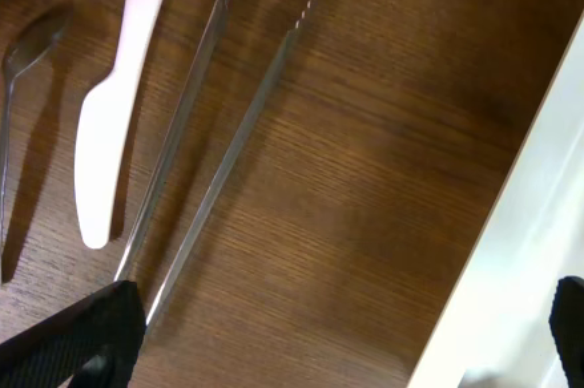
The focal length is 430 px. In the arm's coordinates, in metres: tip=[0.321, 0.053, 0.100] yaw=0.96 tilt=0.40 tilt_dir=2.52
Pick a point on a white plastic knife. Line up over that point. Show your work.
White plastic knife: pixel (103, 109)
Spot straight below the gripper: (348, 208)
Offset right in the image ≈ -0.113 m
Offset up in the image ≈ 0.046 m
Image right, in the arm's axes = (cos(yaw), sin(yaw)) = (cos(0.96), sin(0.96)) = (0.574, 0.819)
Image up, in the arm's axes = (-sin(yaw), cos(yaw)) = (-0.819, 0.574)
Move = offset right × image right + offset up × image up = -0.113 × (0.574, 0.819) + 0.046 × (-0.819, 0.574) = (-0.103, -0.066) m
Goal = tip + move = (0.321, 0.053) + (-0.103, -0.066) = (0.218, -0.013) m
Length of the move = √((-0.103)² + (-0.066)²) = 0.122 m
Lined up to begin with (within 0.02 m)? 0.122 ≥ 0.02, so no
